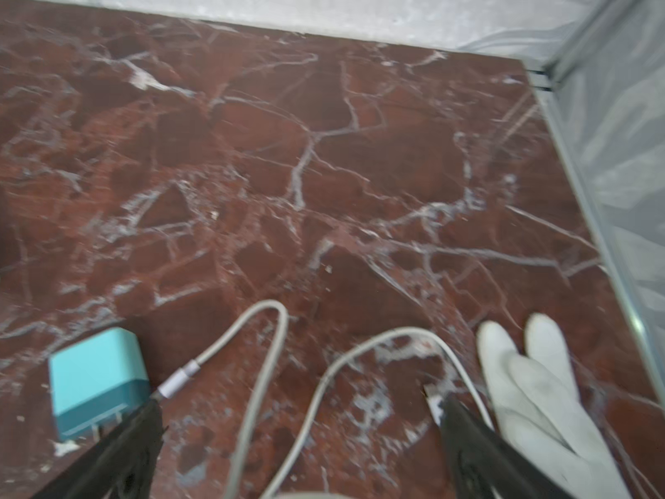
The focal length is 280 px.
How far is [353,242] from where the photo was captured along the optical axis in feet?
0.783

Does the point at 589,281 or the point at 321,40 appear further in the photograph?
the point at 321,40

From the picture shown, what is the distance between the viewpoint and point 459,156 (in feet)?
0.984

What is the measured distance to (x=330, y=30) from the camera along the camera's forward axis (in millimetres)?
370

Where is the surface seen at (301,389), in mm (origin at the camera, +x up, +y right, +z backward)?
(-88, -22, -187)

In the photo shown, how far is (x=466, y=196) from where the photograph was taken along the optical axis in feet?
0.923

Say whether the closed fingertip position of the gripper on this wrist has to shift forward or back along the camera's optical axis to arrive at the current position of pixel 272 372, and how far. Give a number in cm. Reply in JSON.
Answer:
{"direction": "forward", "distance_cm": 9.3}

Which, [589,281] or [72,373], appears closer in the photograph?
[72,373]

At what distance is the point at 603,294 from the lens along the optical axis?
10.51 inches

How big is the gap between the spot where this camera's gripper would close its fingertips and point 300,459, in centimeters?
10.6

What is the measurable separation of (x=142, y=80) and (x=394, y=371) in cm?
34.0

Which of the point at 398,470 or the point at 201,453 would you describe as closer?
the point at 201,453

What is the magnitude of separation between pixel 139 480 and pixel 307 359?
12.5 centimetres

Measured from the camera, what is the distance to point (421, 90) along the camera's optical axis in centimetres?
33.0

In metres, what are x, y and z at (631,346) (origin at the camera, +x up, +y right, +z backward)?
(-0.072, 0.234, -0.252)

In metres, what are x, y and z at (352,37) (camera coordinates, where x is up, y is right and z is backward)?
(0.239, 0.022, -0.346)

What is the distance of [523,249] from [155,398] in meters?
0.311

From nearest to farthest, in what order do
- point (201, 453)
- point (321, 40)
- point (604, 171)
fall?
point (201, 453), point (321, 40), point (604, 171)

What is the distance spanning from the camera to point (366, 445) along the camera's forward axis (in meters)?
0.183

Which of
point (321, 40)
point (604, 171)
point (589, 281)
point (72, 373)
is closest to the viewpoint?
point (72, 373)

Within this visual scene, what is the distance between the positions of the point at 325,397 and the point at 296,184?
16.2 cm

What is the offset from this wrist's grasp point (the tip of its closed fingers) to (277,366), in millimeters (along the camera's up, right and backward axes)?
(-24, -28, -95)

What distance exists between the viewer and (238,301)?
20.0cm

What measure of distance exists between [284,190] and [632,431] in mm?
304

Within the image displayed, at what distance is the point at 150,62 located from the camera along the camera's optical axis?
272 mm

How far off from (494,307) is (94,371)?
0.281m

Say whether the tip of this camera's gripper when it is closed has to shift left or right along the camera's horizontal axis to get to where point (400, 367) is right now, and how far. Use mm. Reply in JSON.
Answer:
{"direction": "right", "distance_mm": 58}
